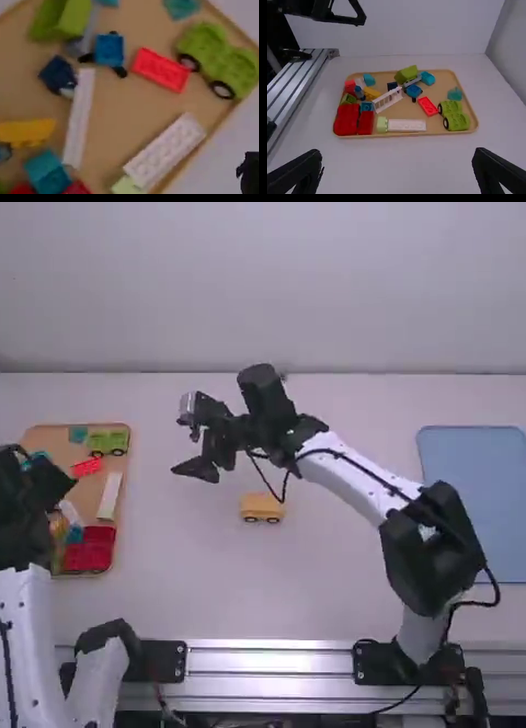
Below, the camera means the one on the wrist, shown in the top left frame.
distance from camera to the red plate at column 160, row 70? Roughly is fine. -> about 0.38 m
Let me know the depth of the larger green block at column 63, row 12. Roughly is fine. -> about 0.36 m
Can you tell how far the white studded plate at column 167, row 151 is from the camera? Roughly is fine. -> about 0.34 m
Okay, and how long is the red plate at column 160, row 70? Roughly is fine. -> about 0.07 m
